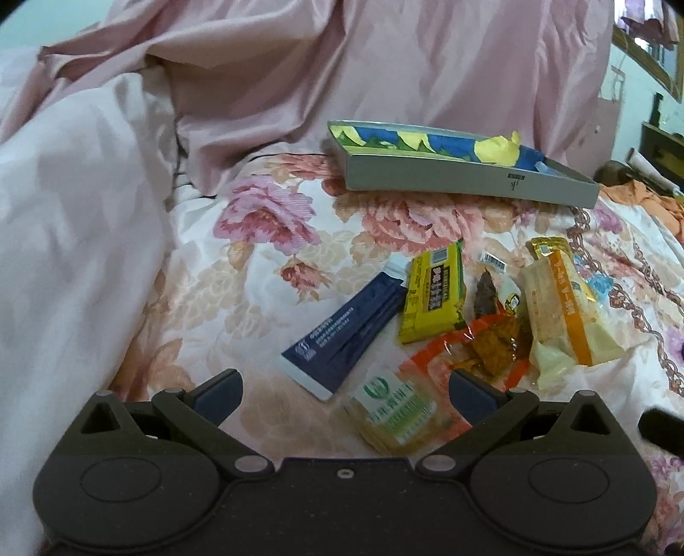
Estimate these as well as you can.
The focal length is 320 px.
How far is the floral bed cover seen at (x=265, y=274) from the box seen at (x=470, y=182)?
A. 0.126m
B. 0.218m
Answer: B
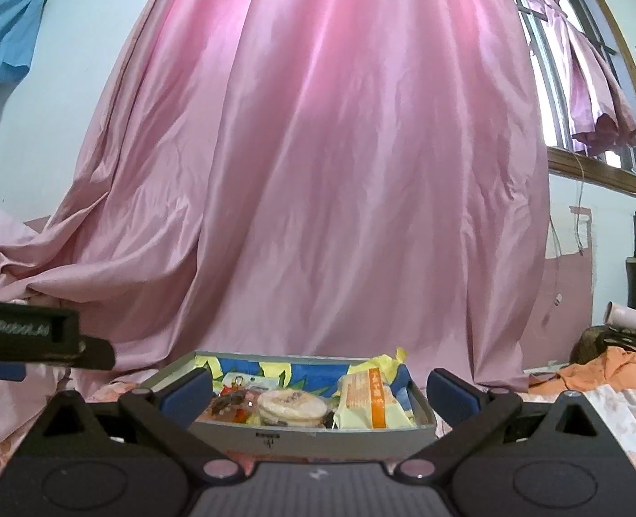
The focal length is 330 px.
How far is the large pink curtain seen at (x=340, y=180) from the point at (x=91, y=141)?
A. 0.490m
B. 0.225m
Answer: A
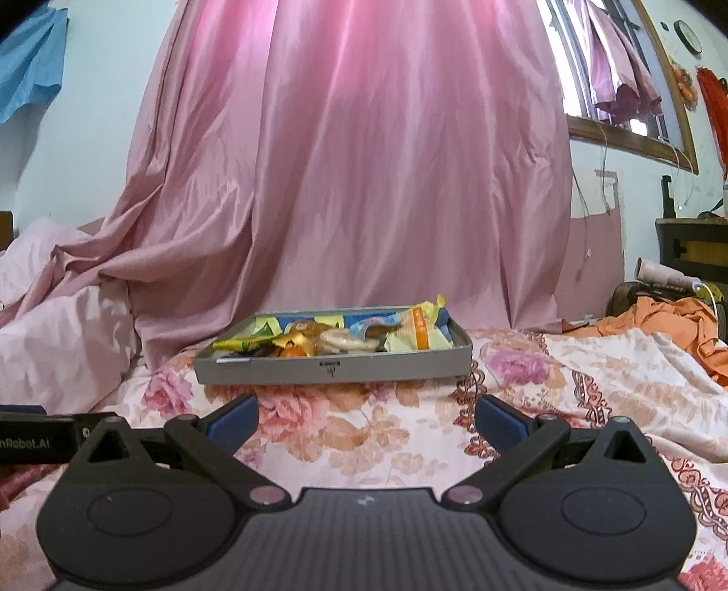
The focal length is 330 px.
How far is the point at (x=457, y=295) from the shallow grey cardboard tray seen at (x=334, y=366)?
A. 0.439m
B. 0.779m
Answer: A
